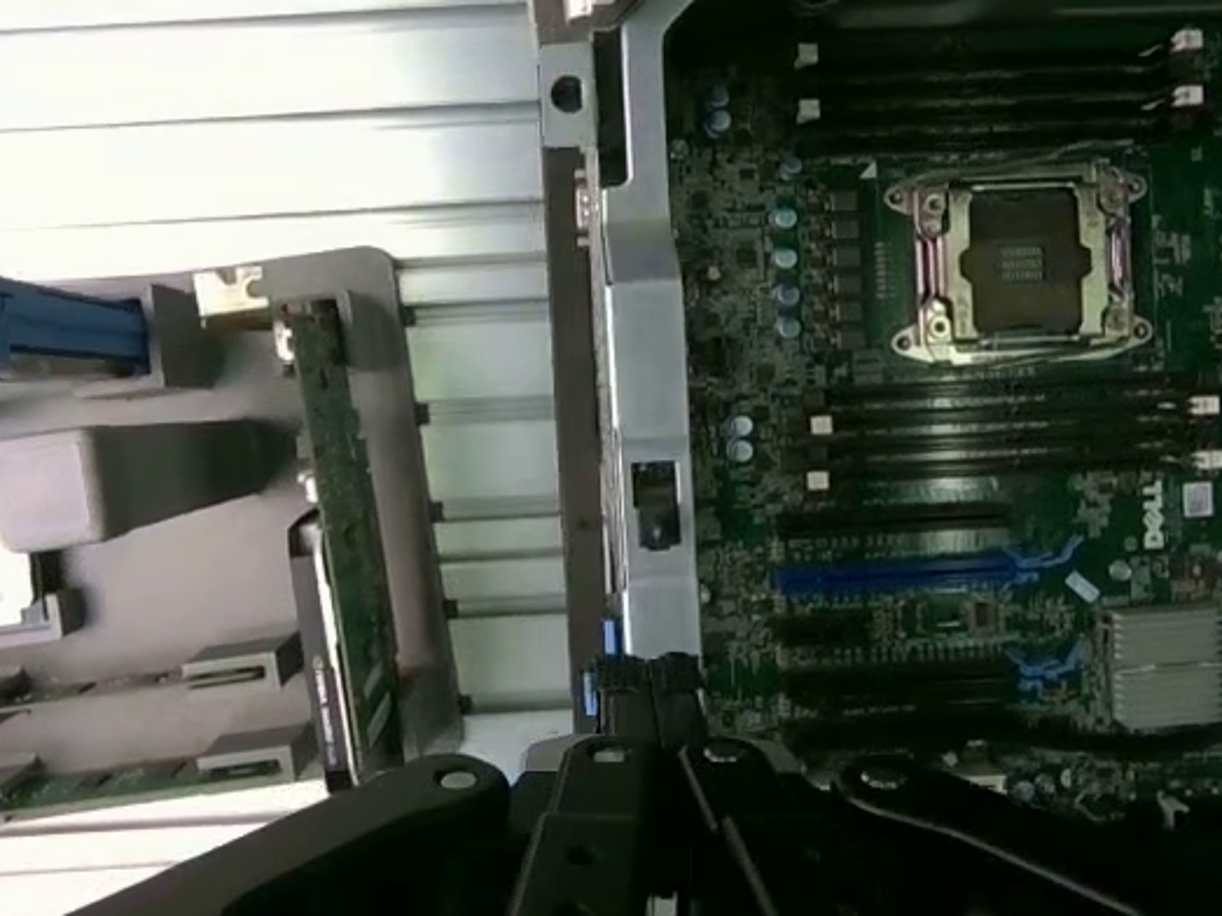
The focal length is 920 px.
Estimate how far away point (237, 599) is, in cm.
35.9
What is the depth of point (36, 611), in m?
0.349
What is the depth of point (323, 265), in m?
0.361
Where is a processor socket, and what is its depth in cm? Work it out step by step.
Pixel: (1024, 251)
Edges: (916, 271), (1129, 258)
Apparent span = √((1129 - 916)² + (271 - 258)²) = 213 px
Actual span ≈ 8.3 cm
Depth = focal length × actual span / apparent span = 920 × 8.3 / 213 = 35.8 cm
